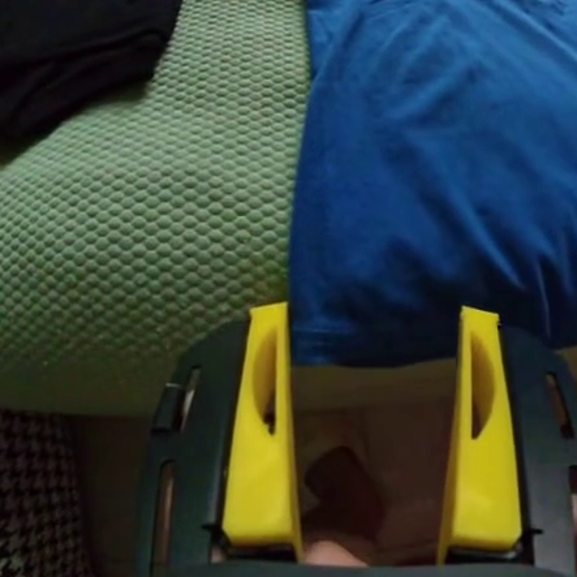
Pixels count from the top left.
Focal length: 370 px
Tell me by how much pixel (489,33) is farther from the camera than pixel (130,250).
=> about 0.047 m
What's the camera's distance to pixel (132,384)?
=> about 0.299 m
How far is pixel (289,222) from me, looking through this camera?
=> about 0.262 m
